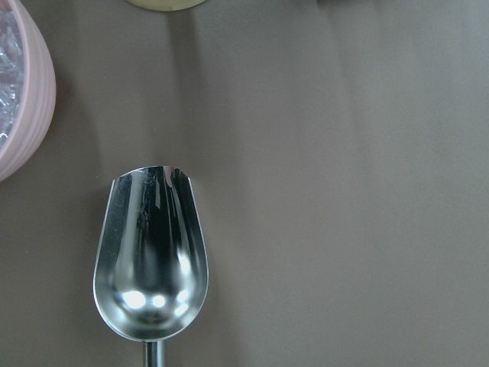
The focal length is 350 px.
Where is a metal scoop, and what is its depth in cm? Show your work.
Position in the image: (151, 275)
Edge pixels: (95, 266), (206, 266)
Size in pixels = 206 − 95 = 111 px
Physical size ≈ 9.5 cm
Depth = focal length × physical size ÷ size in pixels = 350 × 9.5 ÷ 111 = 30.0 cm
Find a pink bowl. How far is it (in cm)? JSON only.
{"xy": [36, 107], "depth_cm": 25.8}
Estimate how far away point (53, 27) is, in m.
0.336
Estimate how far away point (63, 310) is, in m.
0.339
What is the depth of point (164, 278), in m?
0.302
